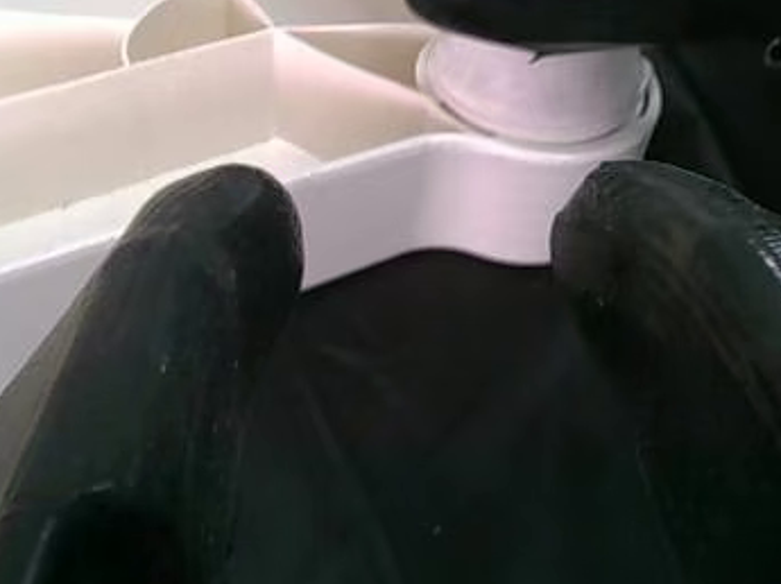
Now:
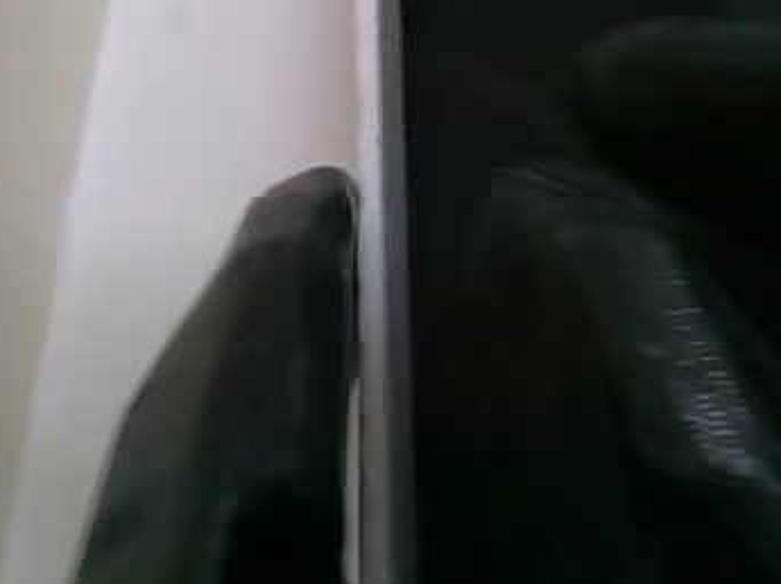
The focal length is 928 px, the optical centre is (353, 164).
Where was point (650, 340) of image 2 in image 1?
on the gripper
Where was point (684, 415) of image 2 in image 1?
on the gripper
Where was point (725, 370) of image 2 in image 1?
on the gripper
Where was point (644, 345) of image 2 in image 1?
on the gripper
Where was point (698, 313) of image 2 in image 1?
on the gripper
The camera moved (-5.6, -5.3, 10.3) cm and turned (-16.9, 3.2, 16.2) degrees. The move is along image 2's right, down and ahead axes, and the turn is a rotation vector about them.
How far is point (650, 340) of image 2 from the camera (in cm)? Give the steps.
Same point in image 1: it moves with the camera, so can't triangulate
Depth ≈ 6.5 cm
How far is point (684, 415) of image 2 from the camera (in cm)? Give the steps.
Same point in image 1: it moves with the camera, so can't triangulate
Depth ≈ 6.2 cm
